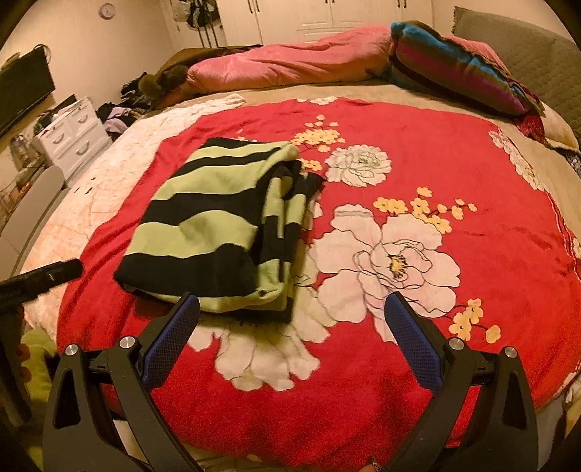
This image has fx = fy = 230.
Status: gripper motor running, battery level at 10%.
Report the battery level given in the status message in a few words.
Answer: 10% battery
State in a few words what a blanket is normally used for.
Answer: Keeping warm in bed
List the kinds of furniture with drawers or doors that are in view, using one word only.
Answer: Cabinets
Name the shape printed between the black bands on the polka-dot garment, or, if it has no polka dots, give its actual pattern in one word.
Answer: Stripes
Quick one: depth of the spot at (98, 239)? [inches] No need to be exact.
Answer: 12 inches
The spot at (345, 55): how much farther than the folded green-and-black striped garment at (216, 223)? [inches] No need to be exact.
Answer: 16 inches
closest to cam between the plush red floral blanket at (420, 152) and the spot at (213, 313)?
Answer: the spot at (213, 313)
